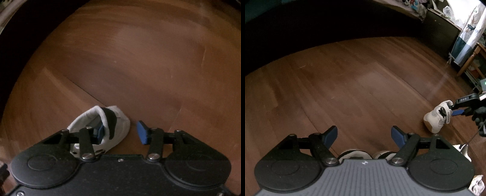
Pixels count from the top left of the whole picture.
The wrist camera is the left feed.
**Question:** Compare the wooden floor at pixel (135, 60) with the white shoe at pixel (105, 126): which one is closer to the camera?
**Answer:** the white shoe

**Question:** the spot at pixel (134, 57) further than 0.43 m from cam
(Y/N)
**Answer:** N

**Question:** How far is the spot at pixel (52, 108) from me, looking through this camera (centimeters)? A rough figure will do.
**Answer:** around 21 cm

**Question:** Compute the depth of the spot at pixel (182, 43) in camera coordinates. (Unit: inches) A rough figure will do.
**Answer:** around 7 in

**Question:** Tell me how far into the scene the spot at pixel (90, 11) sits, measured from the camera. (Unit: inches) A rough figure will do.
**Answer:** around 13 in

